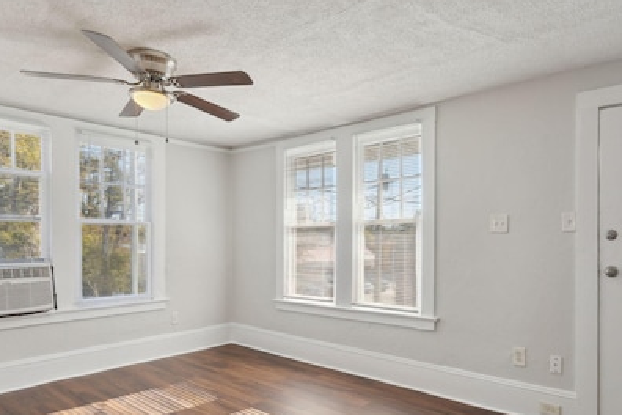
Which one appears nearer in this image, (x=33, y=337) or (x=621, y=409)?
(x=621, y=409)

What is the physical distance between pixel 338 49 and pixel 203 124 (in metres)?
2.07

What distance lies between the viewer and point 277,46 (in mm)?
2680

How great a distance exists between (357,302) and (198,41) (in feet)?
8.43

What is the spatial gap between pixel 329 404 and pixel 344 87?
2367 millimetres

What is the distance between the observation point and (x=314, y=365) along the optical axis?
4.26 m

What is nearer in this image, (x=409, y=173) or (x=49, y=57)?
(x=49, y=57)

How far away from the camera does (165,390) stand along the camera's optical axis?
3.61 meters

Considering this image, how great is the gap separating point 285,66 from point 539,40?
1.52m

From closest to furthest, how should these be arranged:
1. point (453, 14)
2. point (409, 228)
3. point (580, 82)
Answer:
point (453, 14) < point (580, 82) < point (409, 228)

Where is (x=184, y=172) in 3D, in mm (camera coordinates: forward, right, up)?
(5077, -1378, 364)

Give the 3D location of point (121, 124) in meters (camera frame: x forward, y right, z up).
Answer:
(4.48, -1.79, 0.76)

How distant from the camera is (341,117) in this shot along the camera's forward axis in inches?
160

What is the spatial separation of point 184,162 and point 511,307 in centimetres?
370

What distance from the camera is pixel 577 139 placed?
2.81m

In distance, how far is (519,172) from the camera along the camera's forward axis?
3.08m

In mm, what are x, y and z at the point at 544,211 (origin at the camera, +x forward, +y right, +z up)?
(2921, 1612, -31)

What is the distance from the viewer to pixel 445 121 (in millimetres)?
3526

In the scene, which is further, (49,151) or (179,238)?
(179,238)

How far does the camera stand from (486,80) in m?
3.11

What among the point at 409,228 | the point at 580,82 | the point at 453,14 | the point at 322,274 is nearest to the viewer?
the point at 453,14

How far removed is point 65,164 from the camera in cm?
418

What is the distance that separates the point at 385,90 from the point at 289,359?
2835mm
